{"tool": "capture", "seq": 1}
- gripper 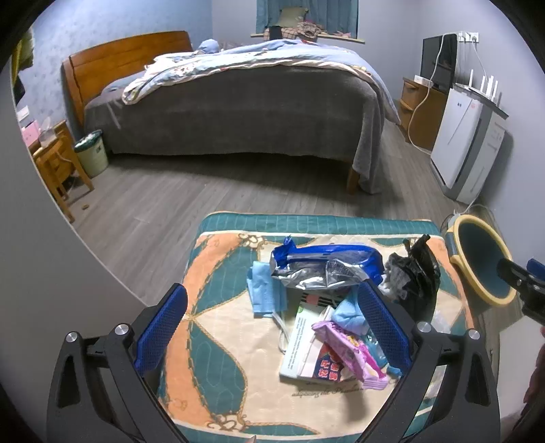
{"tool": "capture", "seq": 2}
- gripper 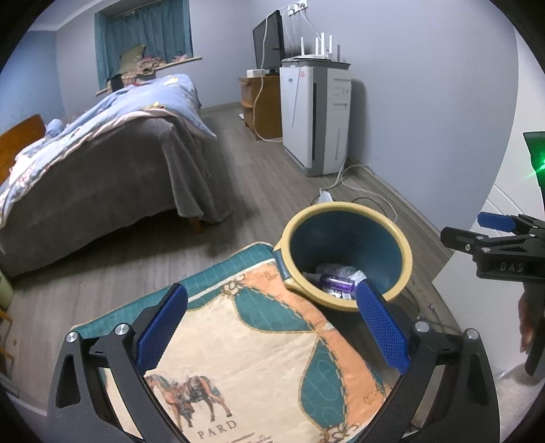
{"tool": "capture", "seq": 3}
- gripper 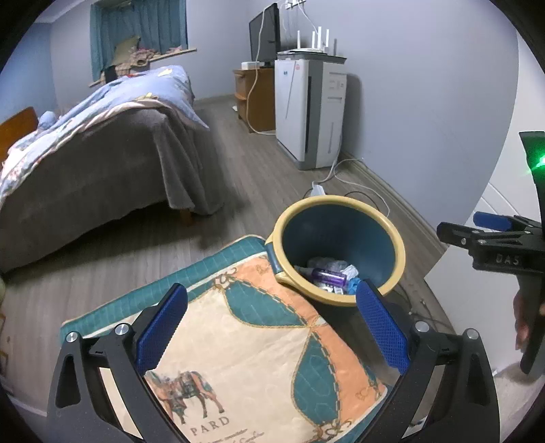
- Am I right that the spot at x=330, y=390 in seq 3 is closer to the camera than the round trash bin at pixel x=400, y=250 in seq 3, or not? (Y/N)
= Y.
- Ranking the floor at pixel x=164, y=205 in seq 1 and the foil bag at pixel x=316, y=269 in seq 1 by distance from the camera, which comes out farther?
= floor
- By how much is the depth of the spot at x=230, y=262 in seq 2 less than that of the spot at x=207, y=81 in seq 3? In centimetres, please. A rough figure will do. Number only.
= 197
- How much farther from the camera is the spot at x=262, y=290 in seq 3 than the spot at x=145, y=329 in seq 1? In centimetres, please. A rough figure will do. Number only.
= 26
